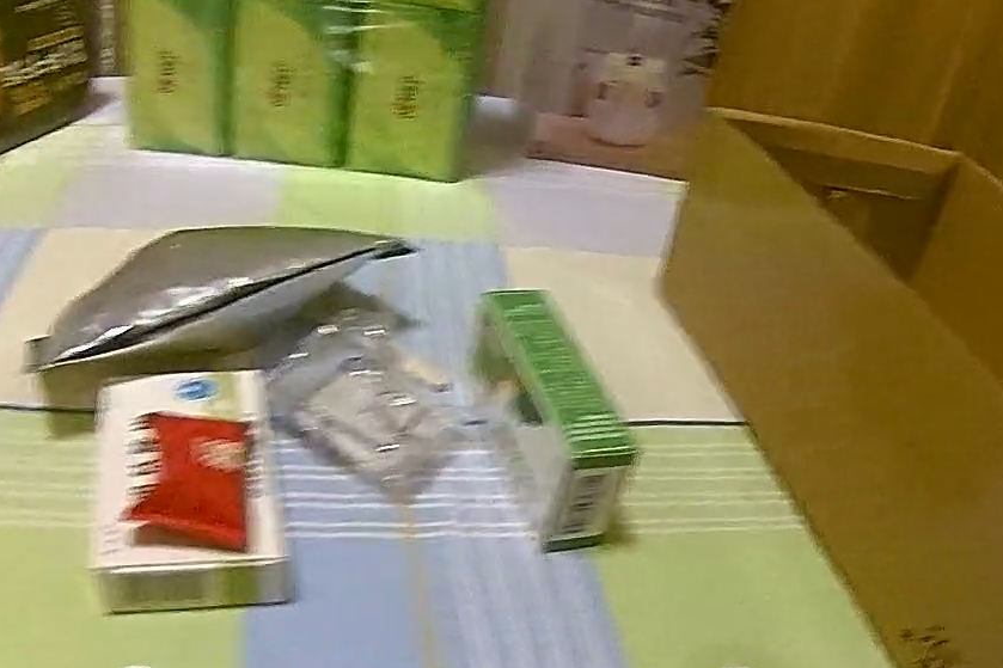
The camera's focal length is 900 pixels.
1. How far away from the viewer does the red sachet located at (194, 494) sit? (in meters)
0.314
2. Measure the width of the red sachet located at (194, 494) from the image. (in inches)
1.5
